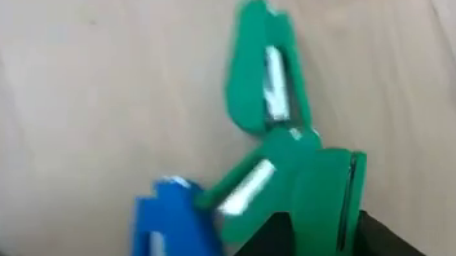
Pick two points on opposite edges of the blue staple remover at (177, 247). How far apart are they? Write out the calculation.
Real size ≈ 2.7 cm
Edges: (131, 243), (221, 251)
Apparent size = √((221 - 131)² + (251 - 243)²) = 90 px
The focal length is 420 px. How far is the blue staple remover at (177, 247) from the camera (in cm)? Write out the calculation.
Depth = focal length · real size / apparent size = 420 · 2.7 / 90 = 12.6 cm
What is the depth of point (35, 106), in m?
0.140
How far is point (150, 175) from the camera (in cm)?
13.6
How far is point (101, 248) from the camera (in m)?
0.135
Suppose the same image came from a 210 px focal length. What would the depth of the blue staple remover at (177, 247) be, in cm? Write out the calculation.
Depth = focal length · real size / apparent size = 210 · 2.7 / 90 = 6.3 cm
